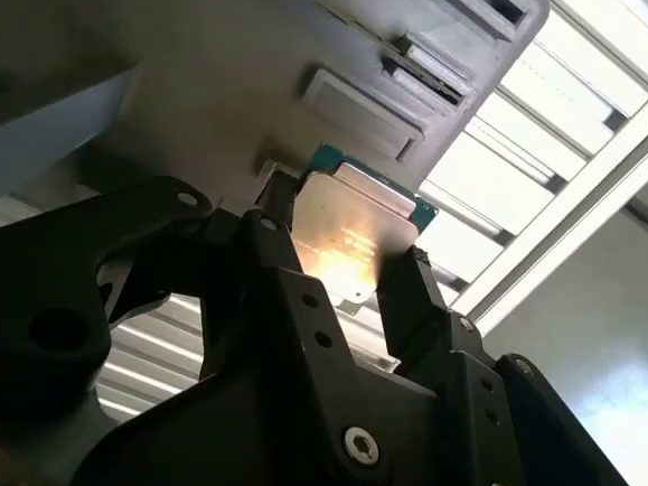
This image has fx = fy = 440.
Operator: State how much farther from the camera pixel (x=553, y=349) is than pixel (x=349, y=324). [centimetres]
Robot: 113.7 cm
Operator: What is the distance between the camera and the cpu at (x=355, y=231) in centimetres?
Robot: 14.0 cm
Operator: Give me the depth of pixel (x=271, y=286). [centimetres]
Robot: 9.0 cm
Operator: From the camera, how far is pixel (x=172, y=393) in centimetres?
Robot: 32.0 cm
Operator: Determine whether pixel (x=384, y=253) is located at a distance greater than 19 cm from the camera. True or false?
Robot: false
Operator: Can you tell how far pixel (x=35, y=158) is from the camera in centimetres?
Robot: 13.9 cm
Operator: How far apart are the cpu at (x=355, y=231) and pixel (x=453, y=364) in real space, point to point in centimetres?
Robot: 5.6 cm
Operator: What is the depth value of pixel (x=453, y=364) in centimetres?
Robot: 9.7 cm
